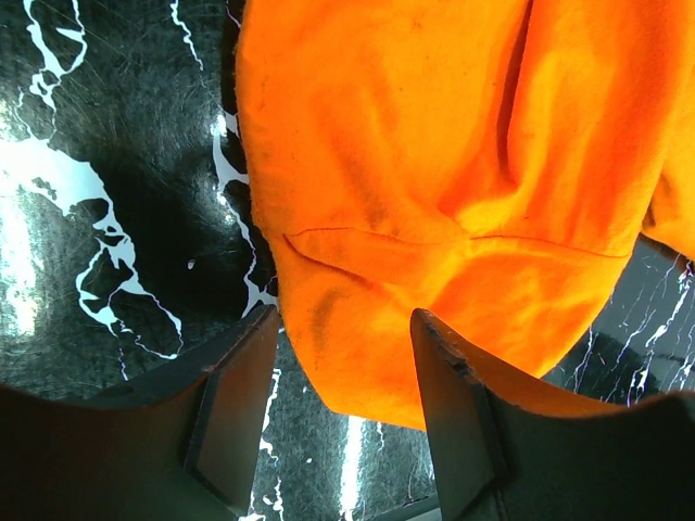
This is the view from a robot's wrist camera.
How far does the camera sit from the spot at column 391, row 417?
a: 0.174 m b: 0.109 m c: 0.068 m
a: 0.174 m
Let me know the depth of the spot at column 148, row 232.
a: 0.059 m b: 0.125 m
b: 0.125 m
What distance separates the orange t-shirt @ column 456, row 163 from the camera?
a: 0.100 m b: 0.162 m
b: 0.162 m
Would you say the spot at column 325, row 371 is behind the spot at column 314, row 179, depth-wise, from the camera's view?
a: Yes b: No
a: Yes
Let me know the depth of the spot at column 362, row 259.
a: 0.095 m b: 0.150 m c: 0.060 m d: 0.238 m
b: 0.150 m
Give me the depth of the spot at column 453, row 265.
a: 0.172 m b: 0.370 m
a: 0.172 m
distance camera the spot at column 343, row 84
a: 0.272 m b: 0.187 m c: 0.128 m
c: 0.128 m
